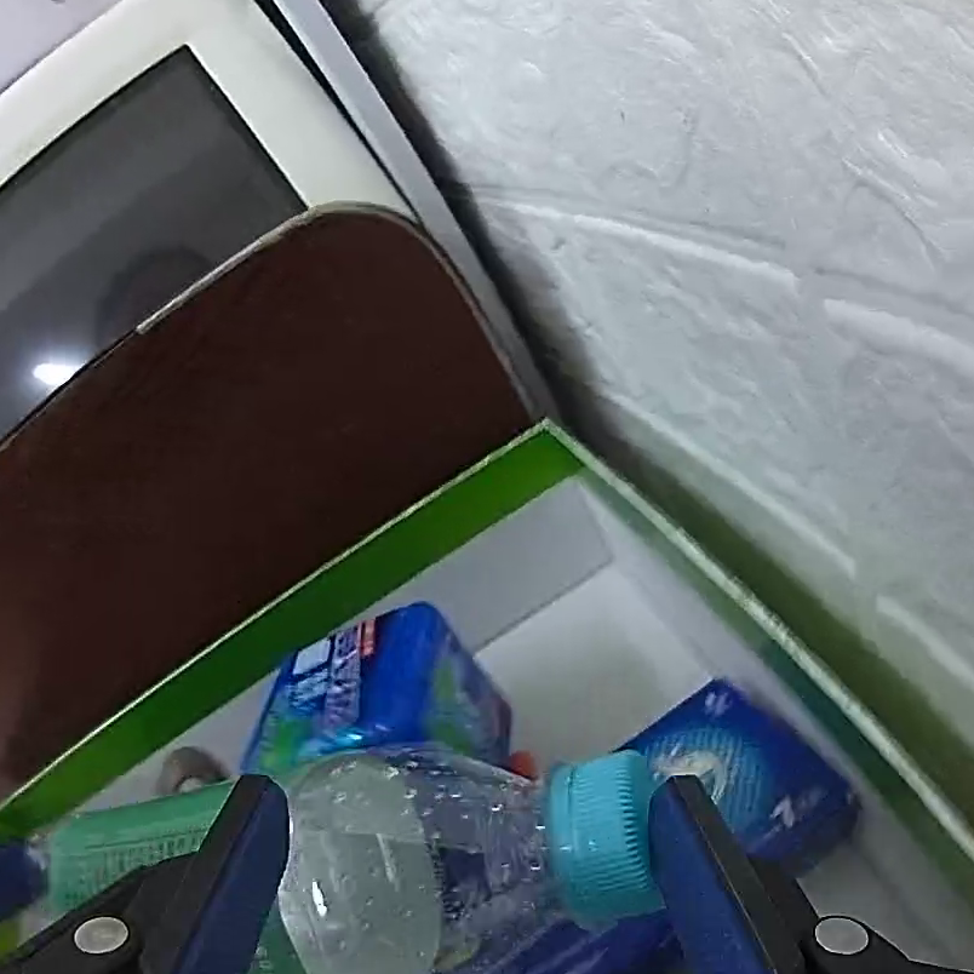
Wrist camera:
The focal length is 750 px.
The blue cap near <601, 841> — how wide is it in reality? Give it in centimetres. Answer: Somewhere near 1.6 centimetres.
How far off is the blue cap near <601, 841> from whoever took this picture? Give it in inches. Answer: Depth: 4.3 inches.
